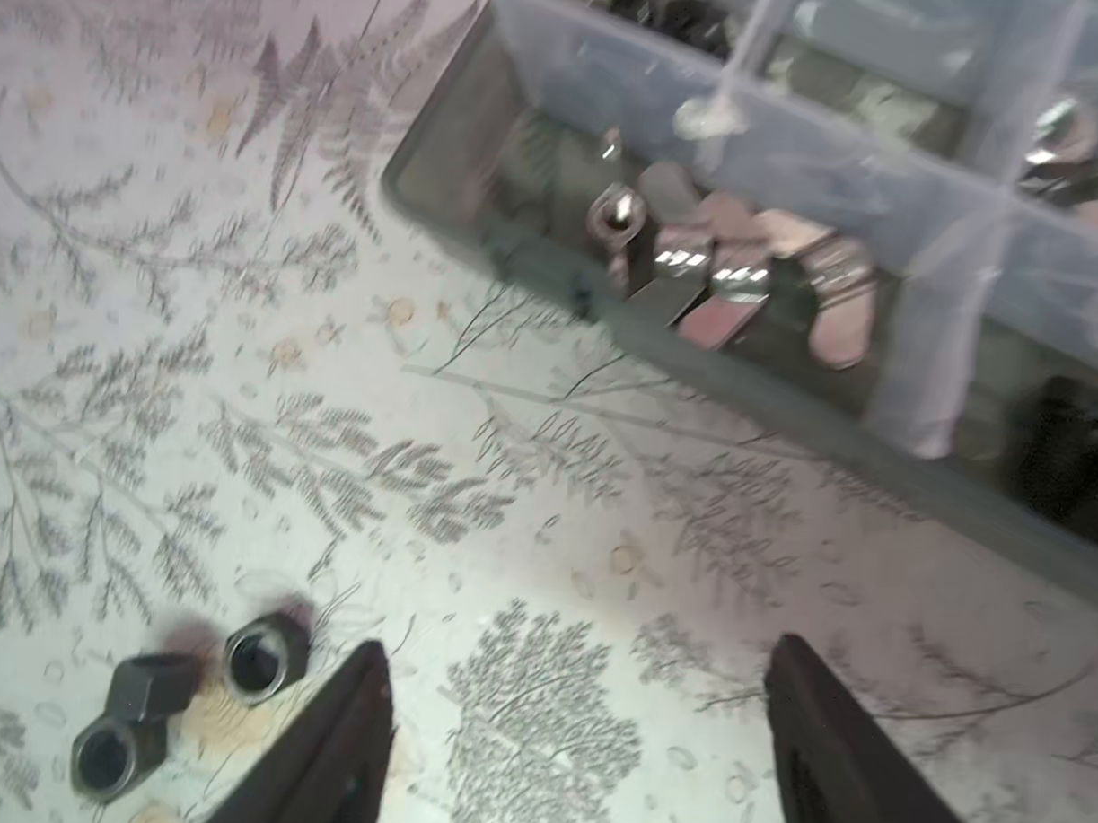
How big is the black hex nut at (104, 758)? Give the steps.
Actual span ~ 2.4 cm
Endpoints: (71, 755), (158, 765)
Span in pixels = sqrt((158 - 71)**2 + (765 - 755)**2) = 88 px
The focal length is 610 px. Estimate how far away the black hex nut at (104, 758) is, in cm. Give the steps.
Depth = focal length * actual span / span in pixels = 610 * 2.4 / 88 = 16.6 cm
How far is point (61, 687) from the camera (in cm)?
19.0
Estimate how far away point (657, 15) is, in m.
0.224
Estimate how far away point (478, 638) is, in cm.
18.4
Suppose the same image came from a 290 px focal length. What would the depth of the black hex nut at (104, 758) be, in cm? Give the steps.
Depth = focal length * actual span / span in pixels = 290 * 2.4 / 88 = 7.9 cm
